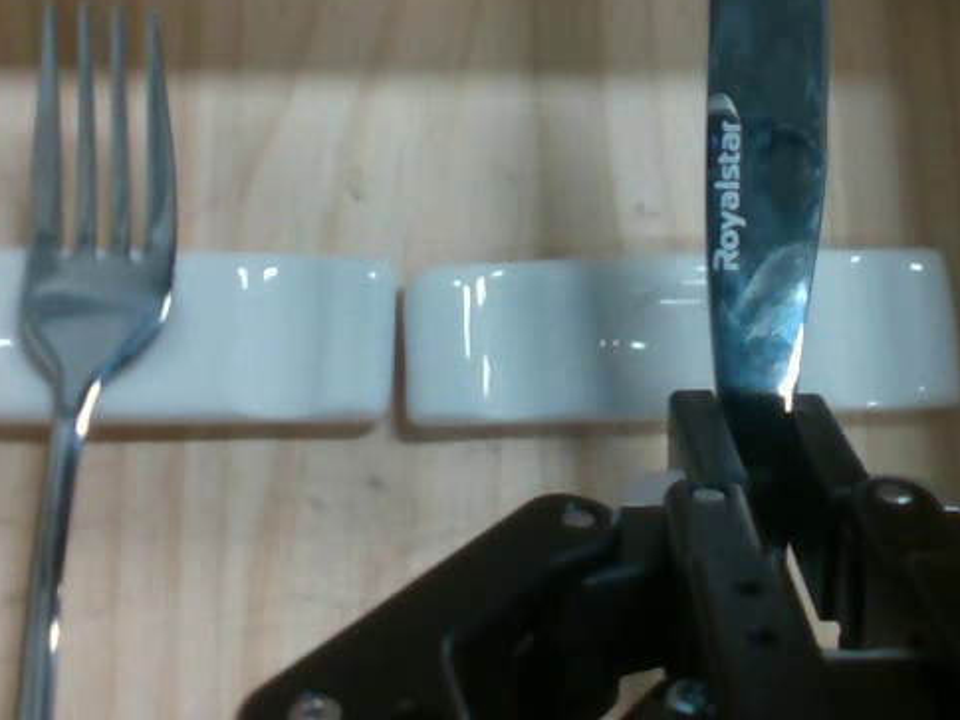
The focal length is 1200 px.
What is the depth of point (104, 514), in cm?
23.7
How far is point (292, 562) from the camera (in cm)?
23.8
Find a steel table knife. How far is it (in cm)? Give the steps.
Position in the image: (768, 147)
Opposite edges: (708, 86), (827, 87)
Apparent span = √((827 - 708)² + (87 - 86)²) = 119 px
Physical span ≈ 1.7 cm
Depth = focal length · physical span / apparent span = 1200 · 1.7 / 119 = 17.1 cm
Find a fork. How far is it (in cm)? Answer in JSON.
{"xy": [96, 284], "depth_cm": 23.3}
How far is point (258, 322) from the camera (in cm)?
23.7
